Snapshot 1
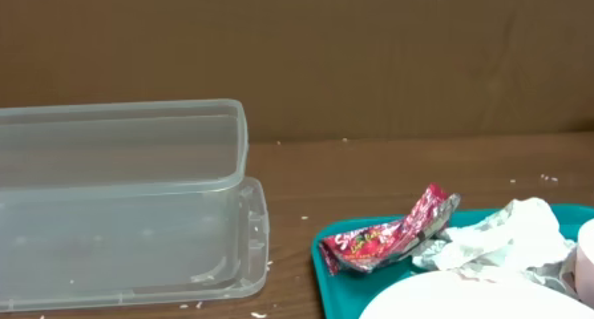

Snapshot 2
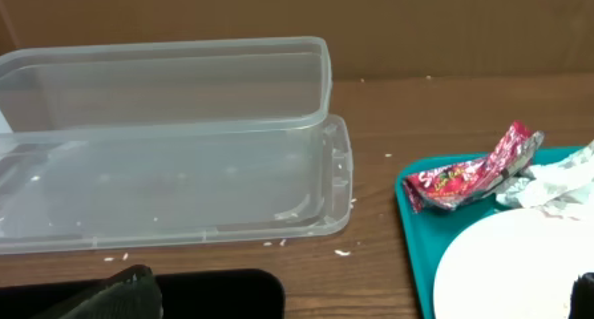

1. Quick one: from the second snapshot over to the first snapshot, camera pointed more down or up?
Up
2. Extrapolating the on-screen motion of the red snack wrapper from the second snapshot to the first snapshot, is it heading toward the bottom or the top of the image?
The bottom
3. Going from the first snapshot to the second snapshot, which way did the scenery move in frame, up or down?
Up
